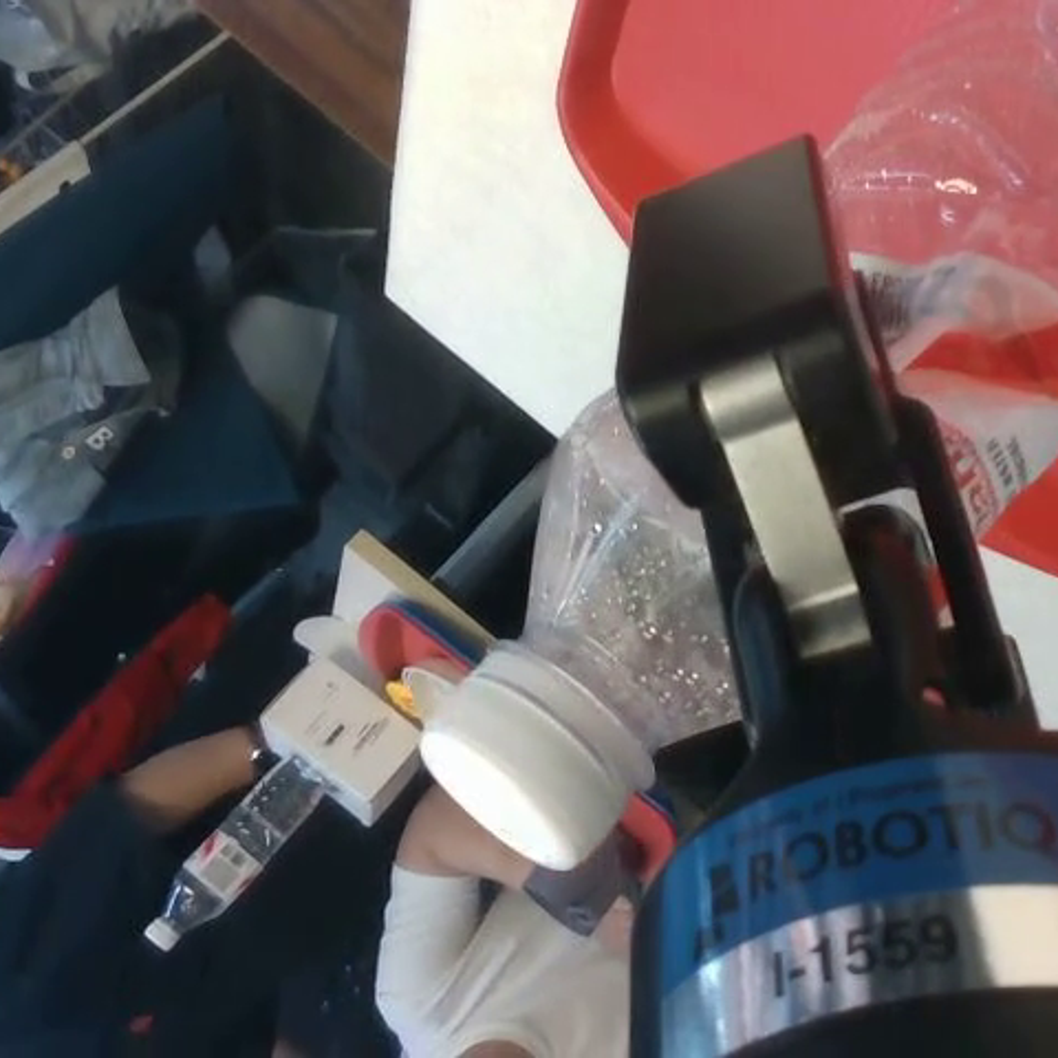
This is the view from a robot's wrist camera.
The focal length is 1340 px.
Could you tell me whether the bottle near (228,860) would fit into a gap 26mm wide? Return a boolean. false
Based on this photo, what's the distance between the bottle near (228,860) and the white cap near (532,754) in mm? about 1211mm
